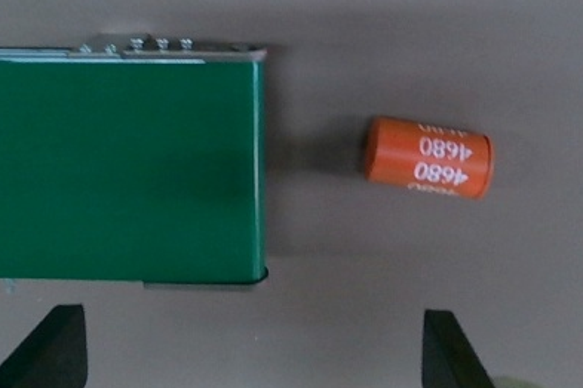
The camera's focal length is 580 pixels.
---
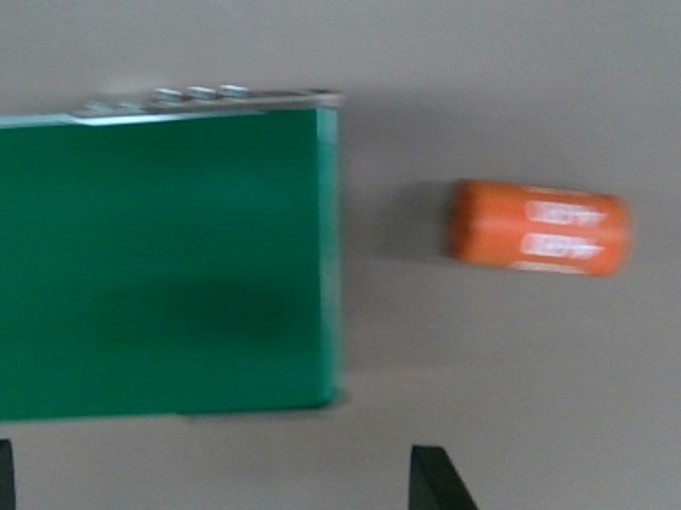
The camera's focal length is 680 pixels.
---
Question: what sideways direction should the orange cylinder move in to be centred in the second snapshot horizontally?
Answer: Left.

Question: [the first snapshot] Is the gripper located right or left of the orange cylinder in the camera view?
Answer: Left.

